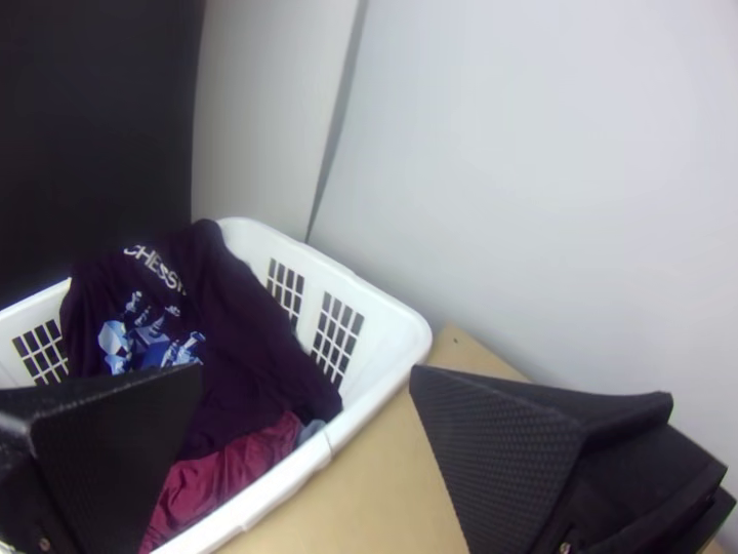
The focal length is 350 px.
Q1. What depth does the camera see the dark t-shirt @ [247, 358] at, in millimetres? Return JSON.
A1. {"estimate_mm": 488}

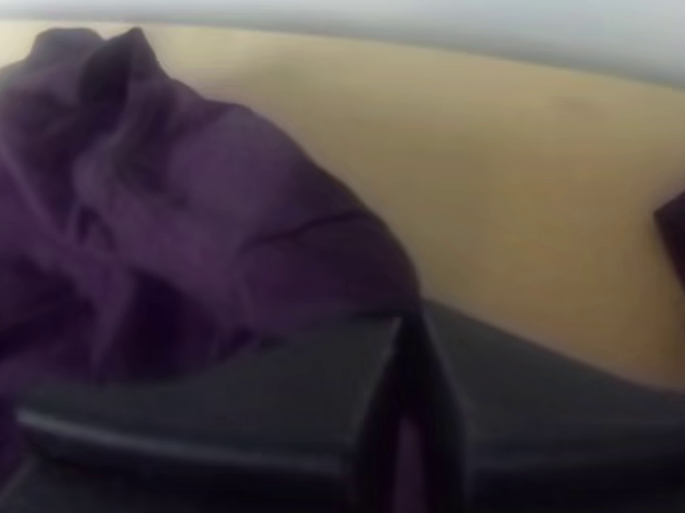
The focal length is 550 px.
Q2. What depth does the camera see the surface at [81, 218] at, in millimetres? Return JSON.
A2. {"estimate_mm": 320}

